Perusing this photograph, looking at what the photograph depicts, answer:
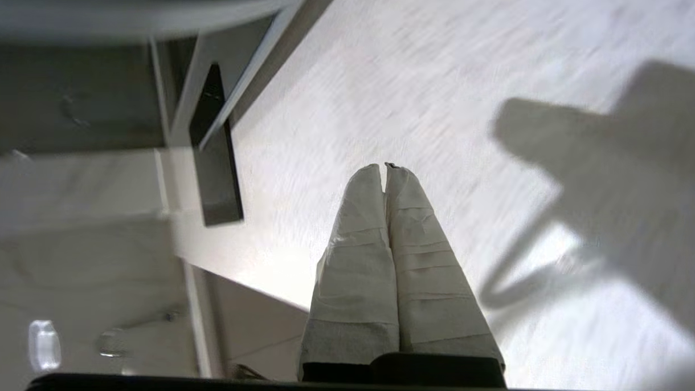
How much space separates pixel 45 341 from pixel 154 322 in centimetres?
40.4

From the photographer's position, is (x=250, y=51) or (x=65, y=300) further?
(x=65, y=300)

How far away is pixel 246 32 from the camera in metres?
0.25

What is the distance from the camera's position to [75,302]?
1.56m

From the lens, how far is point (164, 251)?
5.635ft

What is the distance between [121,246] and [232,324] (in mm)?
723

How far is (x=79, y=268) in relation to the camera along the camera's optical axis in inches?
61.48

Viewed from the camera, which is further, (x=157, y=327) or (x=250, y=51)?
(x=157, y=327)

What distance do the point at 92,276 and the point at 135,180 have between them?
28.71 inches

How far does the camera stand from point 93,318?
1.58 meters

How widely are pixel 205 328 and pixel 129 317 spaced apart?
62.2cm

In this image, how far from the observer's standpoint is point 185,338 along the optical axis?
5.617 ft

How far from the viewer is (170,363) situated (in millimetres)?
1691

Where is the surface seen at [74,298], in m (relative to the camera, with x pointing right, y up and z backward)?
(-1.172, -0.442, -1.558)

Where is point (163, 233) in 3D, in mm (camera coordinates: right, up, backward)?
(-857, -179, -1700)

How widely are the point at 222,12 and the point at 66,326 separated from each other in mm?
1870

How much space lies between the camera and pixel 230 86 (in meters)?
0.31

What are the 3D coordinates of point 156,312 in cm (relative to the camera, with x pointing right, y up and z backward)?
(-88.5, -54.3, -168.7)

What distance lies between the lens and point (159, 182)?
1.20m

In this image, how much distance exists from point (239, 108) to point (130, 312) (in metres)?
1.63
